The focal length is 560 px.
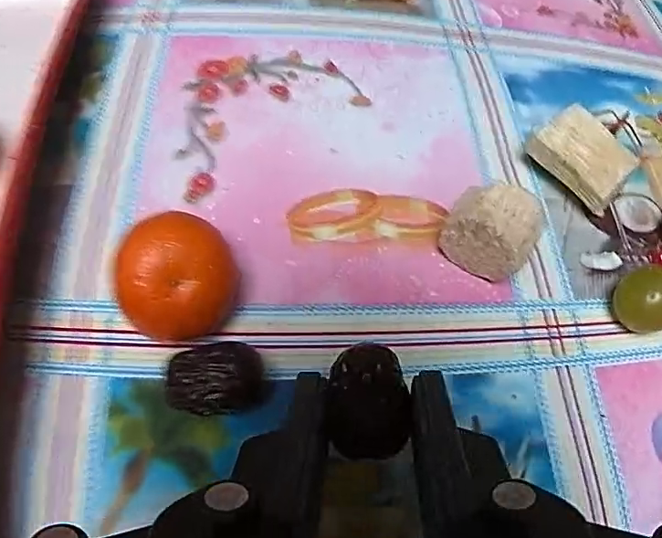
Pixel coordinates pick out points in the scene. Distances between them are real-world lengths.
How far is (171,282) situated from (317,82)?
0.116 metres

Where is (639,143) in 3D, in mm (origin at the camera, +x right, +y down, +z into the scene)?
(140, -56, 225)

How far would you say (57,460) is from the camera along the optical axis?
0.132 m

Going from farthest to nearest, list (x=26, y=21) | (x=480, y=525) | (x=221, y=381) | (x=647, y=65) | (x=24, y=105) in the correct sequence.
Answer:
(x=647, y=65) → (x=26, y=21) → (x=24, y=105) → (x=221, y=381) → (x=480, y=525)

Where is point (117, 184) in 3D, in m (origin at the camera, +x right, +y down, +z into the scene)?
(-0.073, -0.028, 0.181)

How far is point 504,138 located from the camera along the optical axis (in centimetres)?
21.3

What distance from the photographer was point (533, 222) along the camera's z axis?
0.538 feet

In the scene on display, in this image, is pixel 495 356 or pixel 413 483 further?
pixel 495 356

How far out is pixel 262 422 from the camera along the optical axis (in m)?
0.147

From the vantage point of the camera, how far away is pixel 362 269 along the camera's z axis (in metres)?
0.175

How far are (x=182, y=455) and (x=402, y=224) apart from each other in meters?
0.101

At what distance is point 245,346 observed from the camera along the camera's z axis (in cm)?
14.7

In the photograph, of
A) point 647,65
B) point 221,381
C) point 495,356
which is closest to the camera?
point 221,381

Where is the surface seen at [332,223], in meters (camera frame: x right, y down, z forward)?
(0.001, -0.015, 0.183)

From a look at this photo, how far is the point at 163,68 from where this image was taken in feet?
0.694

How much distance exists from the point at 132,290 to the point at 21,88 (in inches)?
4.64

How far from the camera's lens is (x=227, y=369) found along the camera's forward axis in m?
0.140

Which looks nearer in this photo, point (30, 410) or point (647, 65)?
point (30, 410)

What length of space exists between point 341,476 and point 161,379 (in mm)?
56

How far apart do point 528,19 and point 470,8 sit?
0.032 m

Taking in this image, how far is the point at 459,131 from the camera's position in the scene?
211 mm

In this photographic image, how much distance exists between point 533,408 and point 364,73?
147 mm

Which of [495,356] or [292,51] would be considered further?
[292,51]
